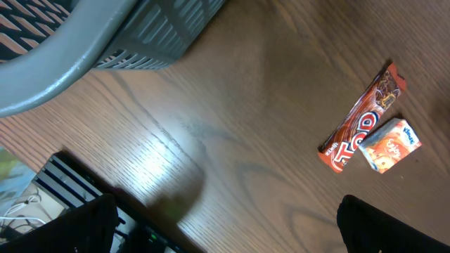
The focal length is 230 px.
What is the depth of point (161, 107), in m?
0.362
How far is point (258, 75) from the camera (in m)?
0.355
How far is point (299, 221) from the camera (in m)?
0.384
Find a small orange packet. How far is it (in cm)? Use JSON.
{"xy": [392, 141], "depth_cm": 33.3}
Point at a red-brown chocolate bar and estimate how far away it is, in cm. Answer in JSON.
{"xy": [387, 87], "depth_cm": 33.6}
